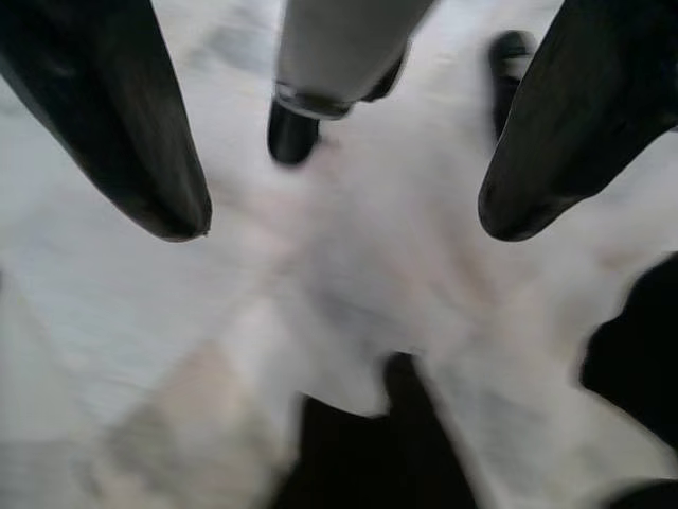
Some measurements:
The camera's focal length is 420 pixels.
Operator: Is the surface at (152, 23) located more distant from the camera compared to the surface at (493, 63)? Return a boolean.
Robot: False
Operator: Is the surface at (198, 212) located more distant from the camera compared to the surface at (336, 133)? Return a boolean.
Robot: False
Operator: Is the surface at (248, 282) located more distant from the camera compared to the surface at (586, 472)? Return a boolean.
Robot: False
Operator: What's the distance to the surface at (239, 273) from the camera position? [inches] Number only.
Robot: 23.7
